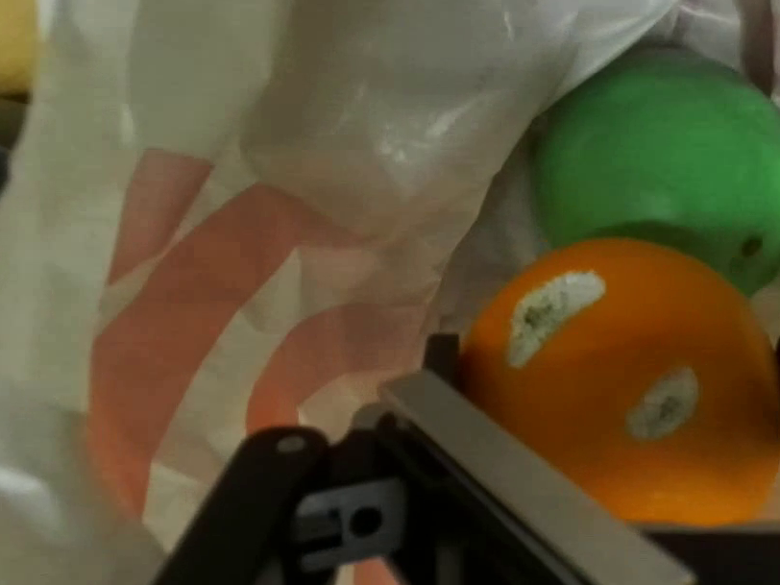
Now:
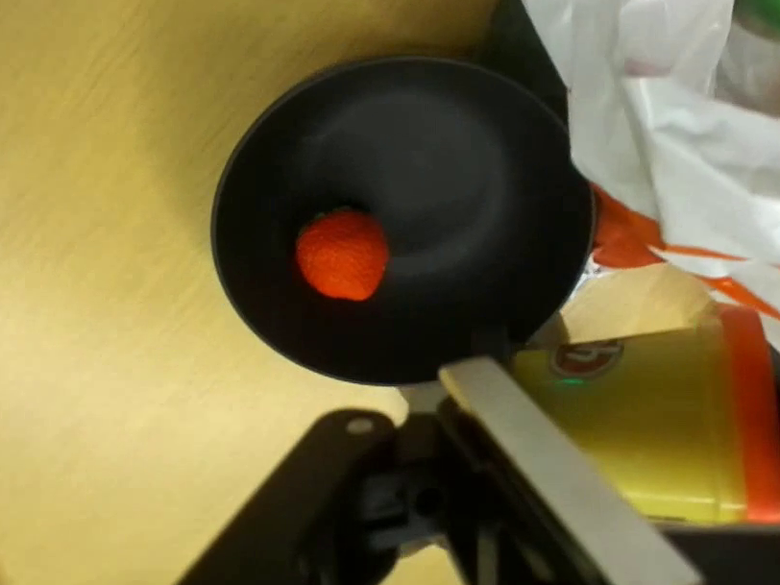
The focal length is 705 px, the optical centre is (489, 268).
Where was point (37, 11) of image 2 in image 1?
out of view
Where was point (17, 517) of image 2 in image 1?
out of view
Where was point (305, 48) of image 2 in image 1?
out of view
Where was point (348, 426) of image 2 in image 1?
on the gripper
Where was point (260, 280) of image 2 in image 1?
out of view
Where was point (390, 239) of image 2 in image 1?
hidden
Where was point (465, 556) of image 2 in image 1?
on the gripper
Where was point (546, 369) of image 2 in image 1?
moved
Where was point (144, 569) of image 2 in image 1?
out of view
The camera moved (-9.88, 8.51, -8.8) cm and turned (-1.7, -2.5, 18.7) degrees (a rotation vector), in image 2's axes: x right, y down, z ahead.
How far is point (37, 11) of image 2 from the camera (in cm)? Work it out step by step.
In image 1: out of view, so can't triangulate
Depth ≈ 29.8 cm
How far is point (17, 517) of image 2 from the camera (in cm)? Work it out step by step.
In image 1: out of view, so can't triangulate
Depth ≈ 46.7 cm
